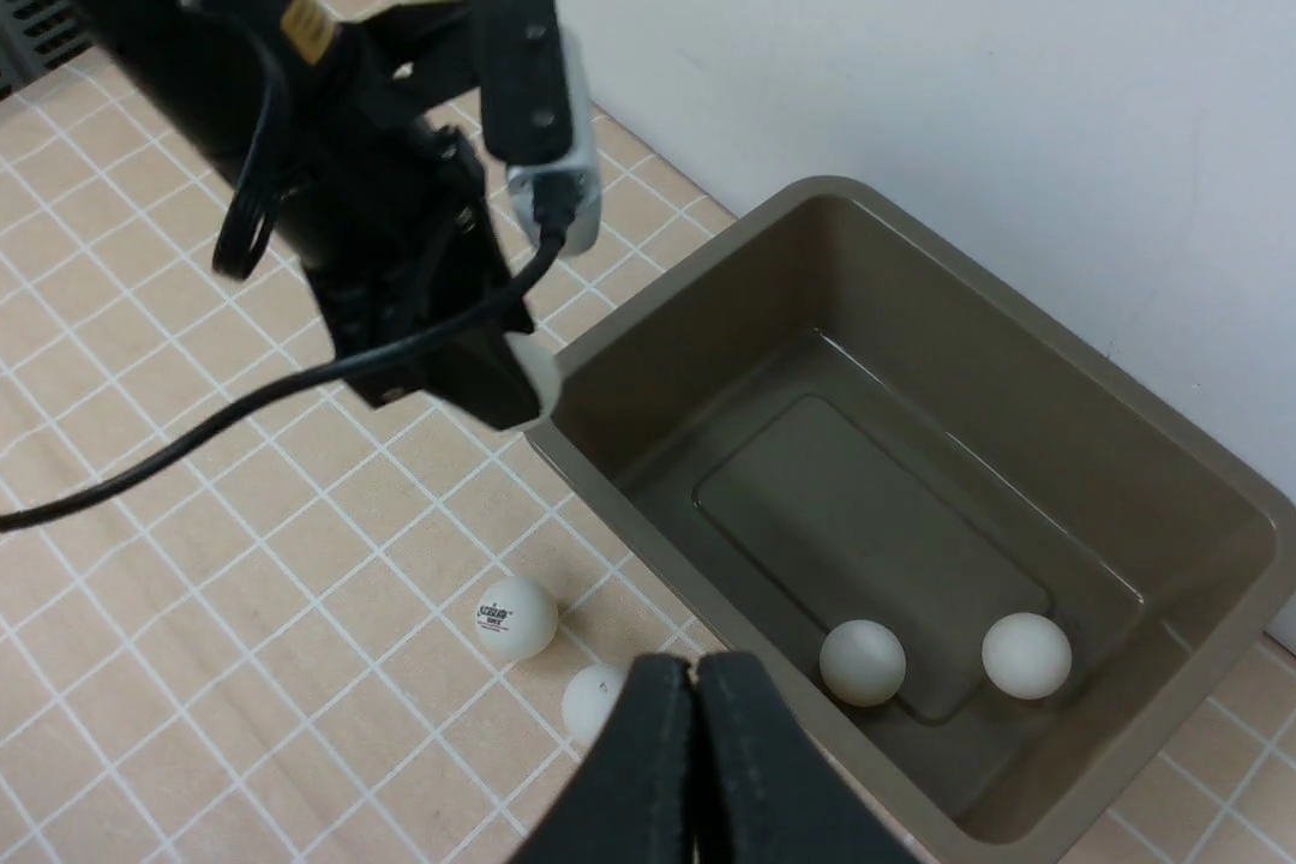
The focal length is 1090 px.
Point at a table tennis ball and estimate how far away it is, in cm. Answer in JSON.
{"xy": [1026, 649], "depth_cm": 50.4}
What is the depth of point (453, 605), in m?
0.555
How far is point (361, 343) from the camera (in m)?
0.330
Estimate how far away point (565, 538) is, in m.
0.574
